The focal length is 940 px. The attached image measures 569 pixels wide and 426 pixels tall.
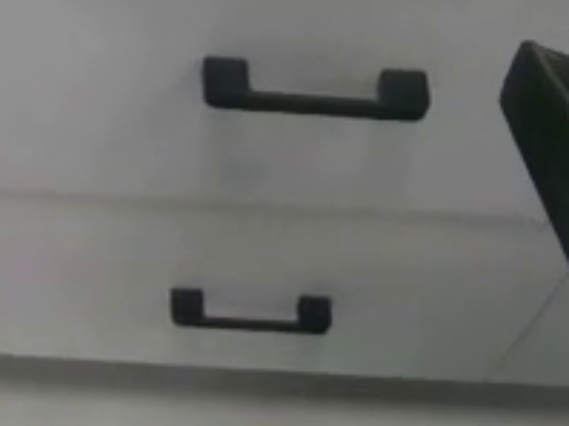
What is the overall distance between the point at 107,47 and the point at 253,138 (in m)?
0.10

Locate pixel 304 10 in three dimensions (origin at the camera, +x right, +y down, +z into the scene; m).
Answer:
(0.007, -0.089, 0.408)

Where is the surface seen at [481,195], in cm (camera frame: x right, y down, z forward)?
(10.3, -1.1, 53.6)

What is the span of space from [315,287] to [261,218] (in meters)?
0.09

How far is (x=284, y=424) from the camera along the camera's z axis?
2.577 ft

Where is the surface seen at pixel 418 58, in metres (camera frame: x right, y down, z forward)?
(0.059, -0.071, 0.441)

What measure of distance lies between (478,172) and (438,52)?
100 millimetres

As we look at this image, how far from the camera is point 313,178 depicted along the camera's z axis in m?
0.51

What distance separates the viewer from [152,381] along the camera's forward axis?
2.565ft

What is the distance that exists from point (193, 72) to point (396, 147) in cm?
11.9

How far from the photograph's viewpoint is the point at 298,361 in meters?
0.70

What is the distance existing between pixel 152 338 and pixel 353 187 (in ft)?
0.70

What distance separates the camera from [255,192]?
52.1 cm

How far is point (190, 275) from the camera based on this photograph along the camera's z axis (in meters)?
0.59

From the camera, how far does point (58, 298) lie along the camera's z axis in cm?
60.7

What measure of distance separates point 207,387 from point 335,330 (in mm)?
172

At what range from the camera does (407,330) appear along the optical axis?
66.8 cm

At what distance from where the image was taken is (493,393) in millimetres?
837
